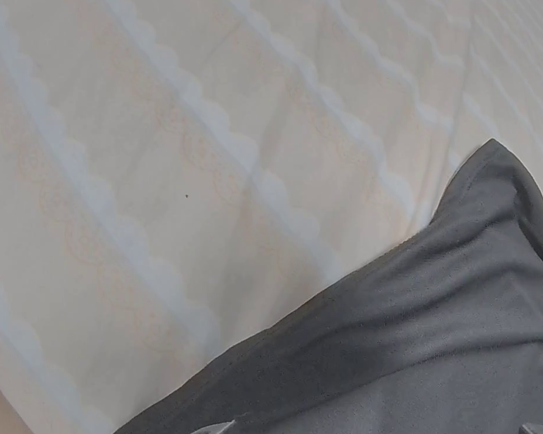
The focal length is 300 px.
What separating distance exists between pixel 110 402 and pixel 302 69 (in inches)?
9.02

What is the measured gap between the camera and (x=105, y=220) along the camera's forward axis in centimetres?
16.0

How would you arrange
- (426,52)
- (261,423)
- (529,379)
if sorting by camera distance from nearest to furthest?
1. (261,423)
2. (529,379)
3. (426,52)

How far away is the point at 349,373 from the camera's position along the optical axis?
150mm

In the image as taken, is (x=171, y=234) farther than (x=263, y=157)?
No

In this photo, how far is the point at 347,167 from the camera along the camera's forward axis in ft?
0.64

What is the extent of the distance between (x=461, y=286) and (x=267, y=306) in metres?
0.13

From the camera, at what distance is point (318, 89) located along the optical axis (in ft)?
0.69

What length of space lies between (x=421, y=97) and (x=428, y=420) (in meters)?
0.25

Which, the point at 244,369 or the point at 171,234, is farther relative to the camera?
the point at 171,234

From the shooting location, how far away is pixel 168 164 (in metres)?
0.17

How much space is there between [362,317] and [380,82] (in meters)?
0.18

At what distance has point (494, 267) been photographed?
189 mm

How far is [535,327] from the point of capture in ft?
0.60

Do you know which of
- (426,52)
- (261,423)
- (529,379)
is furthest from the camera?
(426,52)

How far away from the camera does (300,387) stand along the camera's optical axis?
5.66 inches

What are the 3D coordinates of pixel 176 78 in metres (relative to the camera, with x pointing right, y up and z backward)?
(-0.061, 0.085, -0.191)

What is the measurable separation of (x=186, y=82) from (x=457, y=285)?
22.0 cm

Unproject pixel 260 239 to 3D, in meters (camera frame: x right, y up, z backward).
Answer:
(-0.006, -0.012, -0.171)

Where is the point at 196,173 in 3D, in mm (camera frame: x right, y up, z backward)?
(-41, 24, -176)

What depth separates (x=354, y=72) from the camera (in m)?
0.22

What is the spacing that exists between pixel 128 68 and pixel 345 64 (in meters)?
0.15
